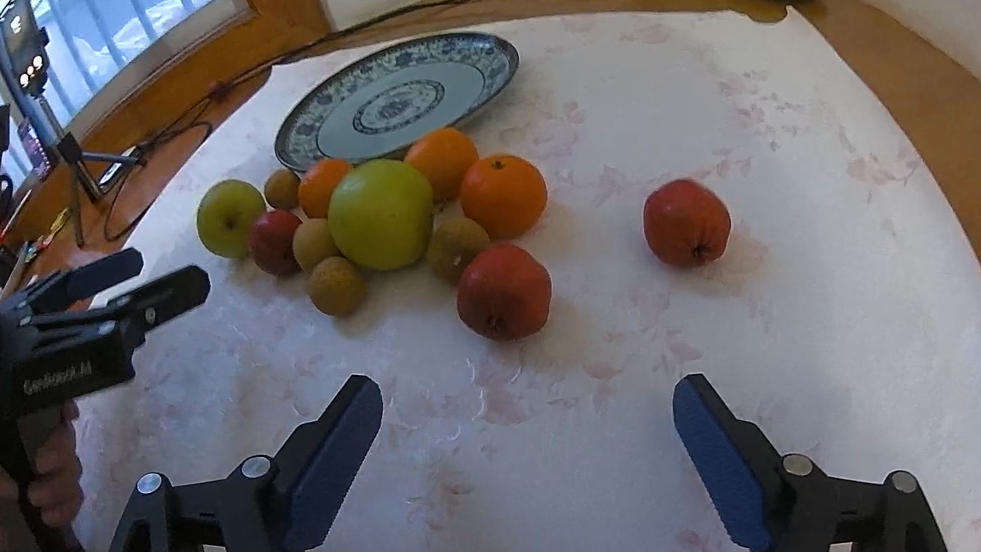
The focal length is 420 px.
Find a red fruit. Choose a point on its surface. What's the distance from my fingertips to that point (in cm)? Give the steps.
Where the fingertips would meet: pixel (534, 384), depth ≈ 12.9 cm
Red fruit: pixel (686, 221), depth ≈ 14.1 cm
Ahead = object depth - fingertip depth = 14.1 - 12.9 = 1.2 cm
Right of the fingertips ≈ 5.3 cm
Down from the fingertips ≈ -5.3 cm
Total distance = √(ahead² + right² + down²) = √(1.2² + 5.3² + (-5.3)²) = 7.6 cm
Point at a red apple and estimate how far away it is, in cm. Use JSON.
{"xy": [272, 233], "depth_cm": 17.2}
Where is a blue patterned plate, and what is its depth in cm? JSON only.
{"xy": [412, 88], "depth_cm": 27.8}
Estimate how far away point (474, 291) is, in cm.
13.8
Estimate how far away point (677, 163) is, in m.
0.19
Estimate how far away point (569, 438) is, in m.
0.12
